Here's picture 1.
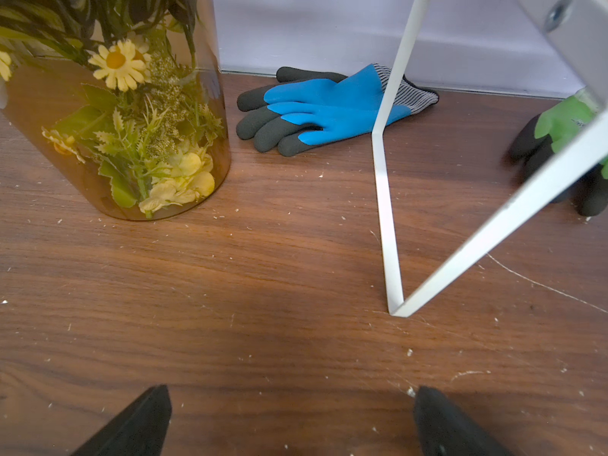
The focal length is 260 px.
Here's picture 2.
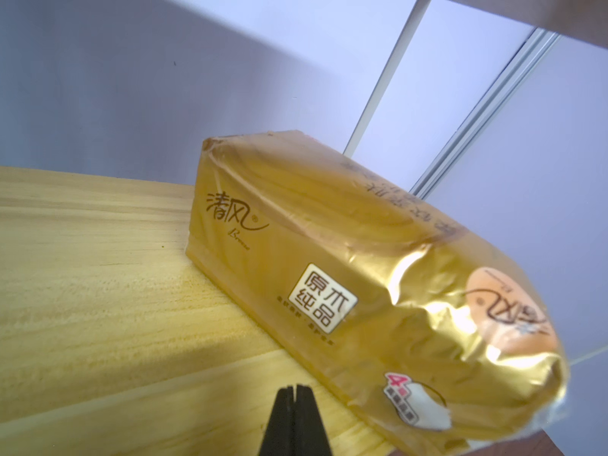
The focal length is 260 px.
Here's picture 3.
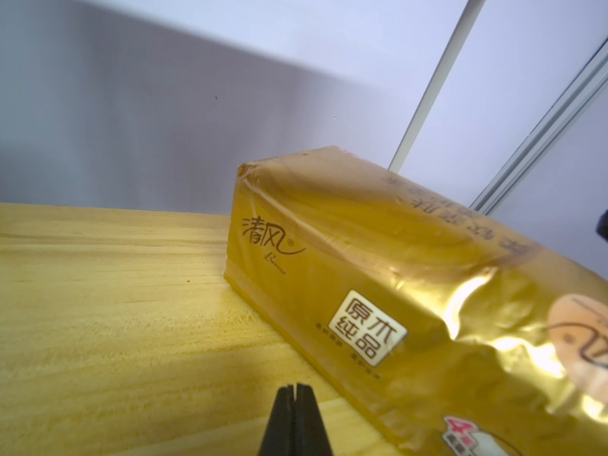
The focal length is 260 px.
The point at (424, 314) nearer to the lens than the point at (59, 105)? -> yes
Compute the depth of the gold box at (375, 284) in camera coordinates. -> That's 9 cm.
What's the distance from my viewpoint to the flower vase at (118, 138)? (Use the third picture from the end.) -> Somewhere near 16 cm.
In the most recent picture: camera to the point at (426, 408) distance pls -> Maybe 9 cm.
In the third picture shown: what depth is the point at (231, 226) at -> Depth: 13 cm.
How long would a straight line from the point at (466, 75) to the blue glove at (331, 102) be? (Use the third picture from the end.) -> That's roughly 23 cm.
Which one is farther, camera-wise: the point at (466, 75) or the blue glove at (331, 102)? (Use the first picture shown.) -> The point at (466, 75), I'd say.
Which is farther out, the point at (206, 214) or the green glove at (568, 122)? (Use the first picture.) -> I'd go with the green glove at (568, 122).
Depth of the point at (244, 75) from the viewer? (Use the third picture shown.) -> I'd say 28 cm.
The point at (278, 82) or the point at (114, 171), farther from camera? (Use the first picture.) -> The point at (278, 82) sits farther back.
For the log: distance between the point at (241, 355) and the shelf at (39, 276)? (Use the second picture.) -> Close to 9 cm.
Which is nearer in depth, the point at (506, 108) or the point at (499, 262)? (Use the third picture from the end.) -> It looks like the point at (499, 262) is nearer.
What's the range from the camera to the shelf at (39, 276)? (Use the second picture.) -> Around 10 cm.
